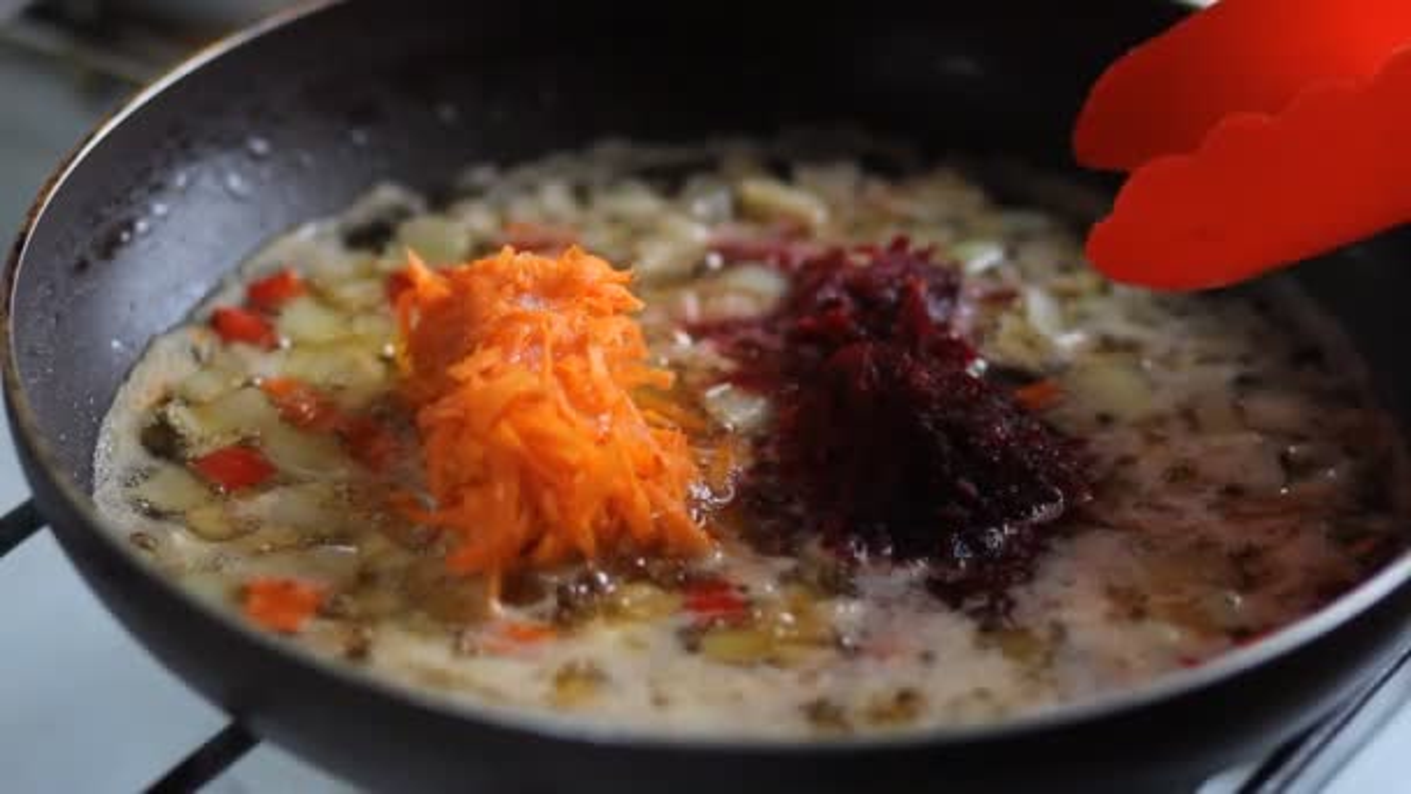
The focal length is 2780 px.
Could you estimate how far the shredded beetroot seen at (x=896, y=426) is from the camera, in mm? 514 mm
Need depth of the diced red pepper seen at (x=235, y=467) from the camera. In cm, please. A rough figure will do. 53 cm
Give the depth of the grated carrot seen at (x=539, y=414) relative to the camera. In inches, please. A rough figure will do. 19 in
